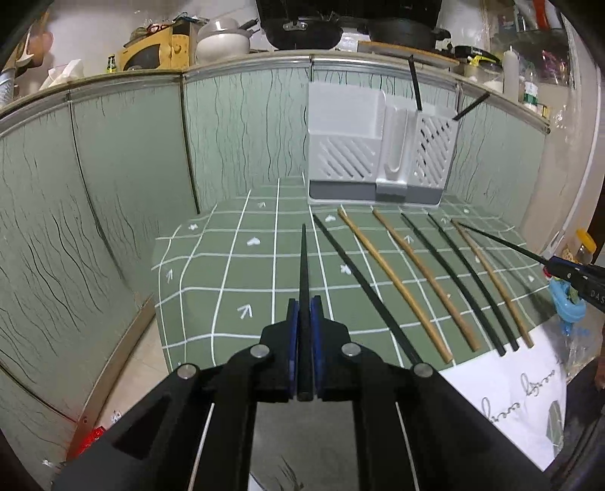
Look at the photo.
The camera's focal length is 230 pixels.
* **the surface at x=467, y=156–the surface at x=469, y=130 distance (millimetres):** 86
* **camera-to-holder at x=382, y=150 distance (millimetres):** 304
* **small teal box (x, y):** Not in frame
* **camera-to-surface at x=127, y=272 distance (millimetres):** 531
